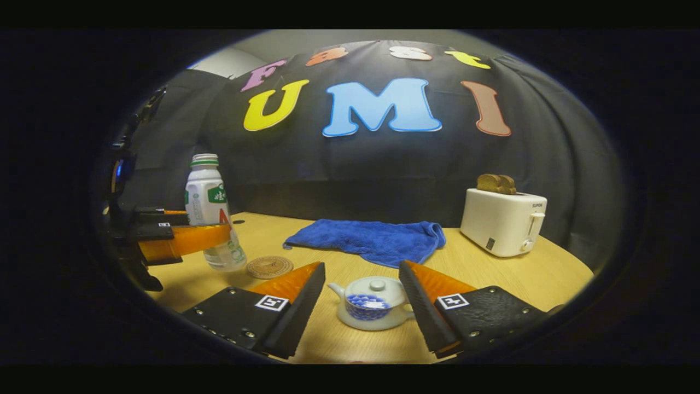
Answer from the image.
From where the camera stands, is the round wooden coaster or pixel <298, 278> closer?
pixel <298, 278>
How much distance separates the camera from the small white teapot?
about 13.2 cm
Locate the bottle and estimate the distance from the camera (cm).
<207, 202>, 16.0 cm
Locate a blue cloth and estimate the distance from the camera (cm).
<372, 241>, 42.1 cm
